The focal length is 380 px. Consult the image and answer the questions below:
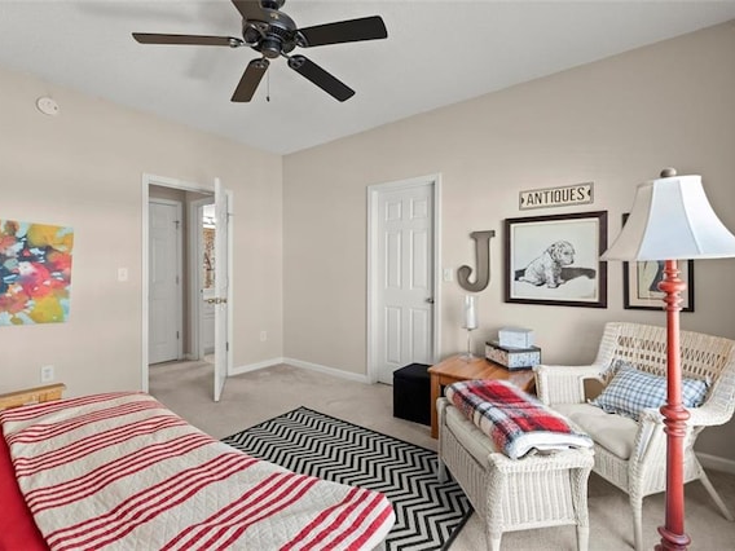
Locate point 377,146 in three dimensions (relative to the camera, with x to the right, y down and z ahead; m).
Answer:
(0.10, -1.34, 3.95)

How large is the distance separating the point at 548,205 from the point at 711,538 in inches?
82.9

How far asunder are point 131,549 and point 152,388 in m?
3.46

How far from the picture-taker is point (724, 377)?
5.97 ft

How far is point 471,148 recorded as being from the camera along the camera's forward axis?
3.31 metres

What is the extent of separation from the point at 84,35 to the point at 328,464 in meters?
3.13

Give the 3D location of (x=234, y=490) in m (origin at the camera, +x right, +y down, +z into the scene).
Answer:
(-0.37, 0.60, 1.05)

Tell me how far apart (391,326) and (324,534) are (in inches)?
121

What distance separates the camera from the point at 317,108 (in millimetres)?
3448

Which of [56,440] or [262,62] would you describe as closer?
[56,440]

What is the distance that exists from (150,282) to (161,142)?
2.01m

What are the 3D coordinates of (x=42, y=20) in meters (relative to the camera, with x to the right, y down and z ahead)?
(-1.96, -1.54, 2.25)

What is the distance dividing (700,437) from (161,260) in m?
5.66

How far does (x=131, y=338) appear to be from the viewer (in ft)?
11.4

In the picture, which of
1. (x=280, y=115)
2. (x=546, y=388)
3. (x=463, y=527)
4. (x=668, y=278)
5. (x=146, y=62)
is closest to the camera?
(x=668, y=278)

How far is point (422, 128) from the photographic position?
3.61 metres

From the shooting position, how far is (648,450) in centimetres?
163

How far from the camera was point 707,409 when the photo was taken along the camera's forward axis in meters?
1.74

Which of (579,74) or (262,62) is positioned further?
(579,74)

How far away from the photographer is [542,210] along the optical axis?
294 centimetres

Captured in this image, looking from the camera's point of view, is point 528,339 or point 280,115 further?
point 280,115

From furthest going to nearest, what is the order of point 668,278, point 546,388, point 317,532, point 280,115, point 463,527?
point 280,115 > point 546,388 > point 463,527 > point 668,278 > point 317,532

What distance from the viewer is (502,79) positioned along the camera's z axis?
2.98 m
